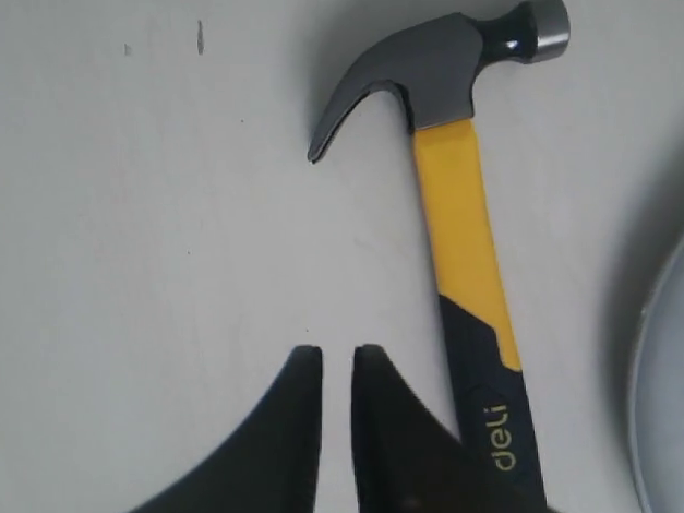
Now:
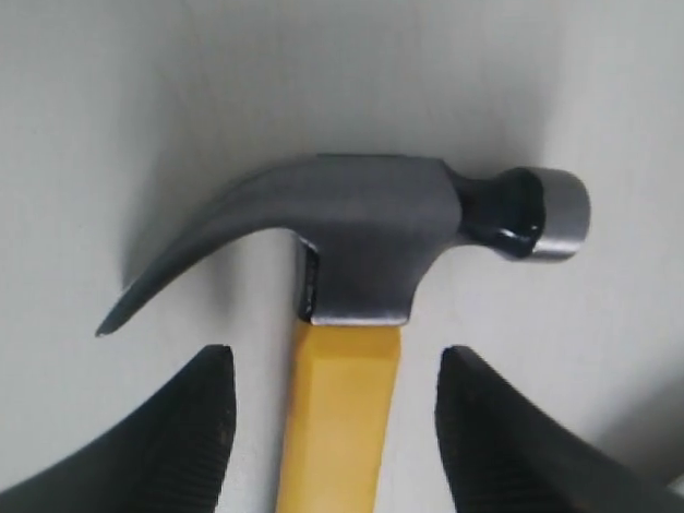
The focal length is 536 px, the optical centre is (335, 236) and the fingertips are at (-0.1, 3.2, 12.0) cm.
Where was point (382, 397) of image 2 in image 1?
[473, 162]
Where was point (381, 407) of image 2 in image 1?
[474, 169]
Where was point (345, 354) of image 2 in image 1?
[440, 141]
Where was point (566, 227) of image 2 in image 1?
[554, 27]
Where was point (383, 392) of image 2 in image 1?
[472, 158]
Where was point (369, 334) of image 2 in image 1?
[451, 126]
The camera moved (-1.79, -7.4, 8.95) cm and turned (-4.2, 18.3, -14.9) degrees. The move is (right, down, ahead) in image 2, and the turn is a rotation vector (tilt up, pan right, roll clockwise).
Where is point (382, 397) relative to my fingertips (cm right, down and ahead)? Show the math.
In image 1: (473, 162)
Lens distortion: small
Without the rotation = (473, 162) rotated by (4.2, -18.3, 14.9) degrees = (320, 140)
Disparity in y = 140 - 397 = -257 px
Pixels from centre = 140 - 236 = -96 px
Depth = (focal length × move down - pixels from centre × move ahead) / disparity = (536 × (-7.4) - (-96) × 8.95) / (-257) = (-3966.4 - (-859.2)) / (-257) = -3107.2 / (-257) = 12.1 cm
Right of the camera = (x - centre x) × depth / focal length = (382 - 335) × 12.1 / 536 = 1.1 cm
Down from the camera = (y - centre y) × depth / focal length = (397 - 236) × 12.1 / 536 = 3.6 cm
From the fingertips = (right, down, depth) - fingertips = (1.1, 3.6, 12.1) - (-0.1, 3.2, 12.0) = (1.2, 0.4, 0.1) cm
Between the fingers? yes
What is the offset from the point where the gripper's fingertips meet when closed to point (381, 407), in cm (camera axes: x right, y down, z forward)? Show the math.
In image 1: (474, 169)
Lens distortion: small
Without the rotation = (474, 169) rotated by (4.2, -18.3, 14.9) degrees = (319, 147)
Disparity in y = 147 - 407 = -260 px
Pixels from centre = 147 - 236 = -89 px
Depth = (focal length × move down - pixels from centre × move ahead) / disparity = (536 × (-7.4) - (-89) × 8.95) / (-260) = (-3966.4 - (-796.55)) / (-260) = -3169.85 / (-260) = 12.2 cm
Right of the camera = (x - centre x) × depth / focal length = (381 - 335) × 12.2 / 536 = 1.0 cm
Down from the camera = (y - centre y) × depth / focal length = (407 - 236) × 12.2 / 536 = 3.9 cm
From the fingertips = (right, down, depth) - fingertips = (1.0, 3.9, 12.2) - (-0.1, 3.2, 12.0) = (1.1, 0.7, 0.2) cm
Between the fingers? yes
